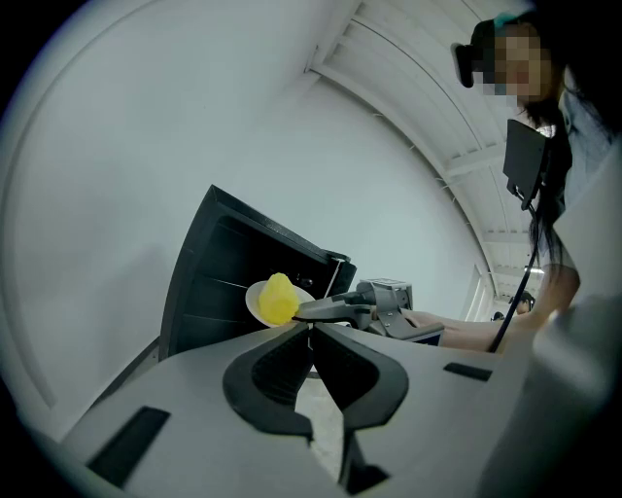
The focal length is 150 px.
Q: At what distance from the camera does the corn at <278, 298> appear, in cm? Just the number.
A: 19.0
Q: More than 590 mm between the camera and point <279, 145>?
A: yes
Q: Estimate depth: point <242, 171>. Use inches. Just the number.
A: 34.5
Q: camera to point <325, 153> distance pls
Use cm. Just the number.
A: 109.1
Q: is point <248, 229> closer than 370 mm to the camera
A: yes
